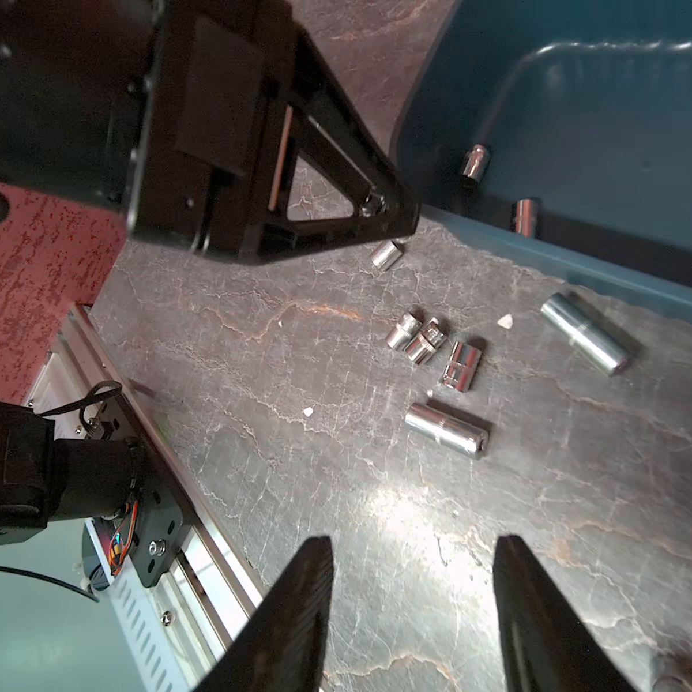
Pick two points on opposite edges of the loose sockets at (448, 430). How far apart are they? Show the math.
True span: about 5.0 cm
Edge pixels: (407, 411), (485, 447)
Span in the image = sqrt((485 - 407)^2 + (447 - 411)^2) = 86 px
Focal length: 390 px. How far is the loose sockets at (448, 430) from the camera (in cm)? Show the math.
Depth = focal length * true span / span in the image = 390 * 5.0 / 86 = 22.7 cm
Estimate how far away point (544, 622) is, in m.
0.067
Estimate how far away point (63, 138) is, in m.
0.092
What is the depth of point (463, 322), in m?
0.249
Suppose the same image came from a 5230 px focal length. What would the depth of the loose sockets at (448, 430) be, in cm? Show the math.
Depth = focal length * true span / span in the image = 5230 * 5.0 / 86 = 304.1 cm
